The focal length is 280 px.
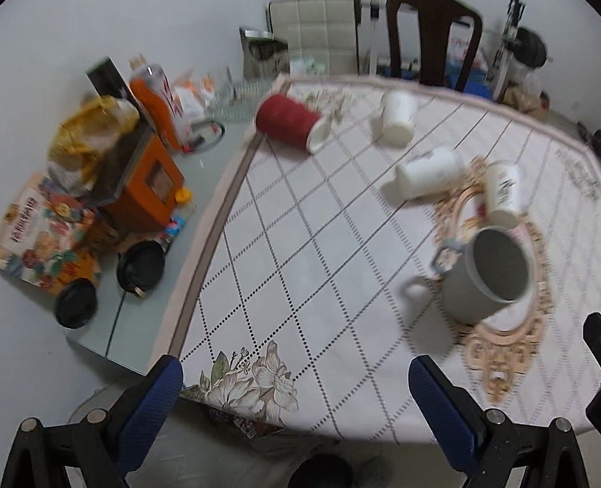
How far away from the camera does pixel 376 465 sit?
705mm

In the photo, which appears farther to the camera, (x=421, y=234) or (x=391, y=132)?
(x=391, y=132)

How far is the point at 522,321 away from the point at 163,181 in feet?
1.887

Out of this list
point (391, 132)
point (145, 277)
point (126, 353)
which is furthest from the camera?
point (391, 132)

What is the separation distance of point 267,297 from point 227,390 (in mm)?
126

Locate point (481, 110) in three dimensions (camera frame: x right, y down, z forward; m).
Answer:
(0.424, -0.330, 0.503)

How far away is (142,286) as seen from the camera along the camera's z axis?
36.2cm

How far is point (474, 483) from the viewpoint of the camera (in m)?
0.037

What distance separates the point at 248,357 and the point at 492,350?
0.307 metres

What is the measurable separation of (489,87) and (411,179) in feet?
7.053

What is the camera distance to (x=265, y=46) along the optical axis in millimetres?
849

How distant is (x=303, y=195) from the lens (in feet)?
1.361

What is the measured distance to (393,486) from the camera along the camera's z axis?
656 mm

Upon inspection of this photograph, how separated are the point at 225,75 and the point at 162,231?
43.6 cm

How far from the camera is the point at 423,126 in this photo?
47.5 centimetres

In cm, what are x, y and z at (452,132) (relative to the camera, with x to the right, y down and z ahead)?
(29.7, -22.7, 46.2)

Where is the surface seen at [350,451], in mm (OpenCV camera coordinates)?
(178, 704, 753)

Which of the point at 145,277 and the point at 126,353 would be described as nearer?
the point at 126,353

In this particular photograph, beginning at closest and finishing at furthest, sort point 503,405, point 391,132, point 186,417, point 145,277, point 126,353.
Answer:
1. point 503,405
2. point 126,353
3. point 145,277
4. point 391,132
5. point 186,417

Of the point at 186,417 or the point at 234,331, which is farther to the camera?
the point at 186,417

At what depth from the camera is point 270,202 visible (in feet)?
1.361

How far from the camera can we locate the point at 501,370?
0.835ft

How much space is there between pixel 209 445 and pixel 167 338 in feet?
0.950
